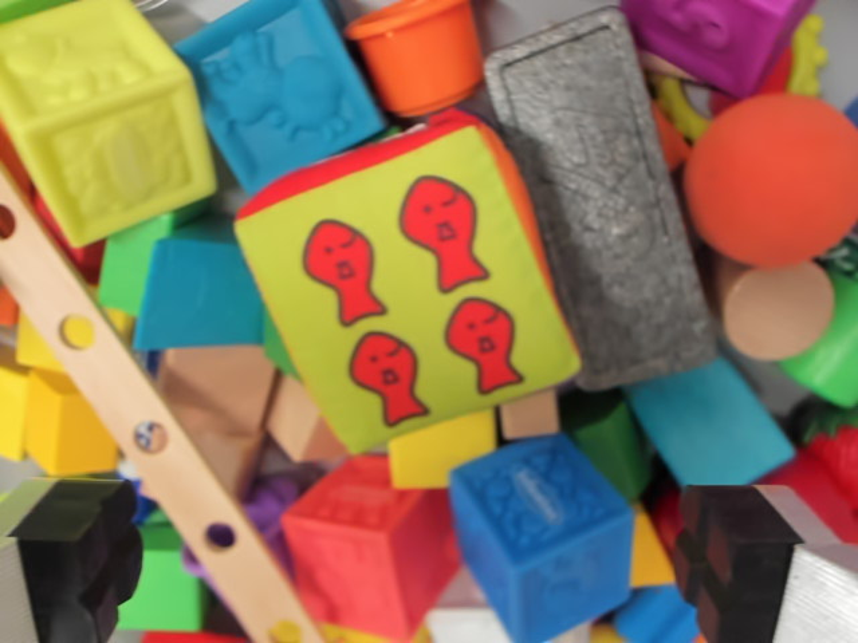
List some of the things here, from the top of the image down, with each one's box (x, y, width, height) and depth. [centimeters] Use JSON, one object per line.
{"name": "blue rubber block", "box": [176, 0, 209, 193], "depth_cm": 23.5}
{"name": "orange plastic cup", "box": [346, 0, 137, 117], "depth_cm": 24.0}
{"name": "purple rubber block", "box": [622, 0, 193, 98], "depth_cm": 22.2}
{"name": "orange ball", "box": [685, 94, 173, 174], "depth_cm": 22.1}
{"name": "wooden strip with holes", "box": [0, 166, 323, 477], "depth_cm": 26.7}
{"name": "green wooden block", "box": [98, 201, 110, 115], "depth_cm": 26.3}
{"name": "blue rubber block", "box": [134, 218, 129, 133], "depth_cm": 26.5}
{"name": "yellow rubber block", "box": [16, 309, 118, 63], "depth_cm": 30.0}
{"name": "green wooden block", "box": [263, 312, 37, 67], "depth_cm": 28.7}
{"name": "blue rubber block", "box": [625, 358, 170, 127], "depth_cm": 27.9}
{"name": "yellow rubber block", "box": [24, 370, 94, 106], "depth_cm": 29.8}
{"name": "green wooden block", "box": [559, 390, 93, 111], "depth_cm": 28.7}
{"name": "yellow rubber block", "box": [389, 410, 107, 79], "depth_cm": 28.7}
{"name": "blue rubber block", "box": [450, 435, 183, 208], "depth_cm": 24.9}
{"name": "red rubber block", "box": [283, 455, 177, 185], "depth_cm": 27.7}
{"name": "yellow rubber block", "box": [630, 504, 46, 84], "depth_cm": 30.6}
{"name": "green wooden block", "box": [118, 522, 92, 109], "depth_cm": 32.3}
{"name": "blue rubber block", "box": [614, 585, 86, 58], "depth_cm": 31.9}

